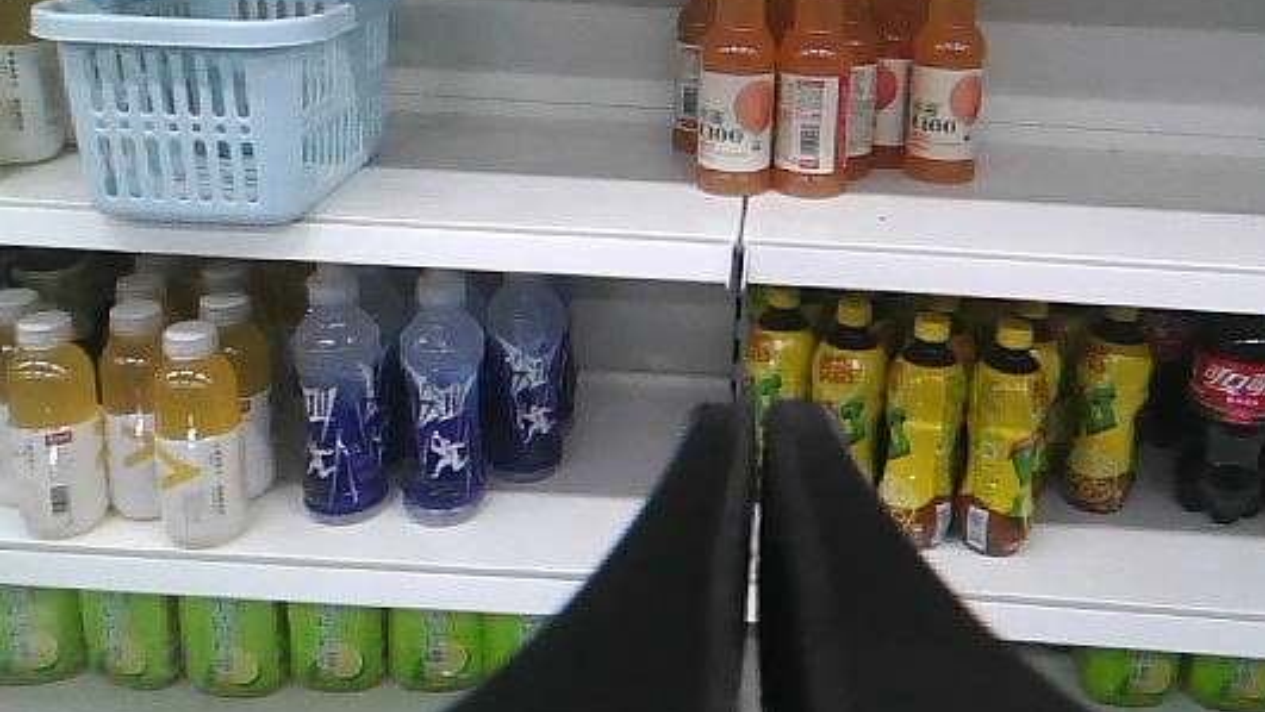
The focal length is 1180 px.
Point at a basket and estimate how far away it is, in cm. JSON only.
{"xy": [225, 75], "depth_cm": 81.6}
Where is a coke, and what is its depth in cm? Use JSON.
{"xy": [1242, 356], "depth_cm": 105.0}
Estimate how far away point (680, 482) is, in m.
0.098
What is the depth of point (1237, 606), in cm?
98.1
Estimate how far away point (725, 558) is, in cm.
8.6
